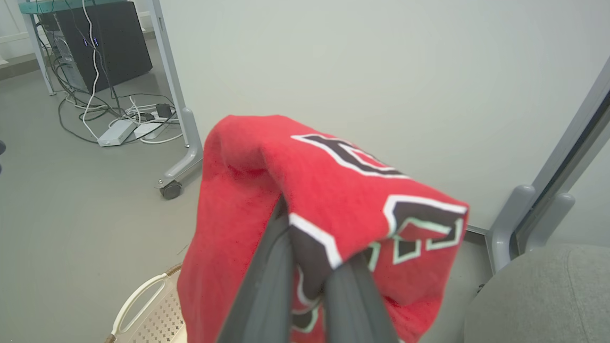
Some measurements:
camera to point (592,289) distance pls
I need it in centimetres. 26.1 cm
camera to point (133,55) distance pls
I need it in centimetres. 176.7 cm
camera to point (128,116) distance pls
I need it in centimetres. 125.9 cm
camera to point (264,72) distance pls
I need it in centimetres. 65.2 cm
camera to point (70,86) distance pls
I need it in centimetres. 152.4 cm
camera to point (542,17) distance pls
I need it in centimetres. 38.7 cm
